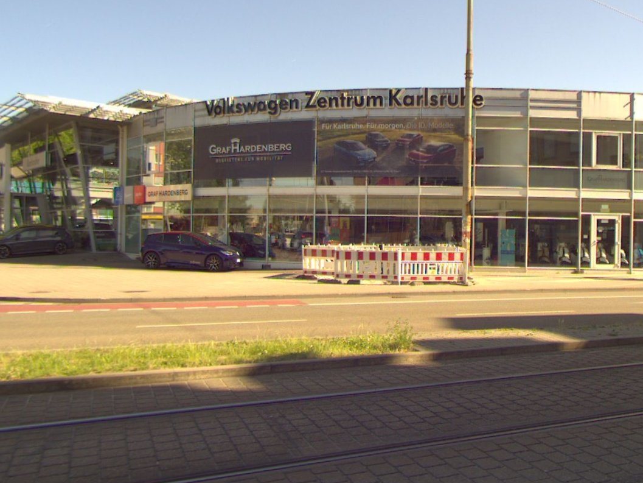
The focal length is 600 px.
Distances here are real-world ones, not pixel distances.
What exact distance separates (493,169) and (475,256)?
12.6 feet

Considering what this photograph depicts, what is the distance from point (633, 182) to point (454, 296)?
46.2ft

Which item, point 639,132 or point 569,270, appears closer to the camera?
point 569,270

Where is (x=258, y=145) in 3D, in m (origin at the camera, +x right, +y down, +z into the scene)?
(-2.69, -3.98, 26.19)

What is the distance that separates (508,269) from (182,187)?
15.5 meters

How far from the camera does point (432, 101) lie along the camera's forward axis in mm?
23958

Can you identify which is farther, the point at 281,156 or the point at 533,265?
the point at 281,156

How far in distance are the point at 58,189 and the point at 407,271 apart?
94.7ft

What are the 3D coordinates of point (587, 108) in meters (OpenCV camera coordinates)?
(10.86, -5.21, 23.49)

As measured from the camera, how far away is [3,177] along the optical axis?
124 ft

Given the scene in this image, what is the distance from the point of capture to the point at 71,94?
30.8m

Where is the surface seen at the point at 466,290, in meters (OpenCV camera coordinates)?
(3.96, 1.28, 15.97)

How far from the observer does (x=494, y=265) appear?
23.2 meters

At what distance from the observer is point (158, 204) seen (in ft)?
112

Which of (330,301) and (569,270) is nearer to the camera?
(330,301)

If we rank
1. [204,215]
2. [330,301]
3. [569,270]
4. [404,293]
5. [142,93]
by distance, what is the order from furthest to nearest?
1. [142,93]
2. [204,215]
3. [569,270]
4. [404,293]
5. [330,301]

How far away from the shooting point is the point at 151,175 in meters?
32.7

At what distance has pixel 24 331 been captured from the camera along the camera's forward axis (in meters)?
9.17

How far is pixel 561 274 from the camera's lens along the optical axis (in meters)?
20.0

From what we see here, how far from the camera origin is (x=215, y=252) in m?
24.7

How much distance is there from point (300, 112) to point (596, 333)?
1977cm

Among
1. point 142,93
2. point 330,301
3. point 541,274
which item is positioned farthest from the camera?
point 142,93

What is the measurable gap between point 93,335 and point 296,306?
4411mm
